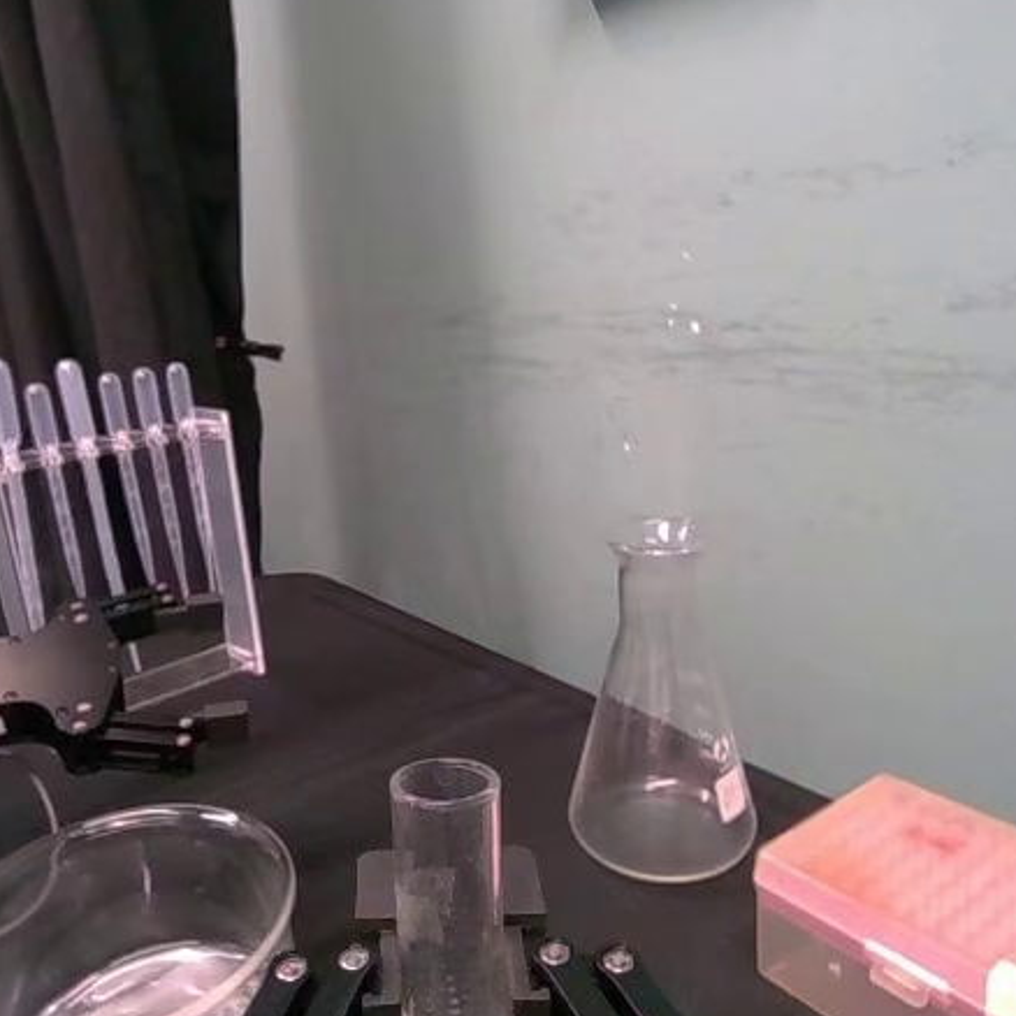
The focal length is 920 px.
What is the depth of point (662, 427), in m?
0.83
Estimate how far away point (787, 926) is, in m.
0.33
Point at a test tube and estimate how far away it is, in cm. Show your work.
Position in the image: (462, 973)
Opposite edges: (398, 913), (502, 908)
Size in the image = sqrt((502 - 398)**2 + (913 - 908)**2) = 104 px
True size ~ 1.7 cm
Distance = focal length * true size / size in the image = 920 * 1.7 / 104 = 15.0 cm
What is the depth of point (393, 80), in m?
1.02
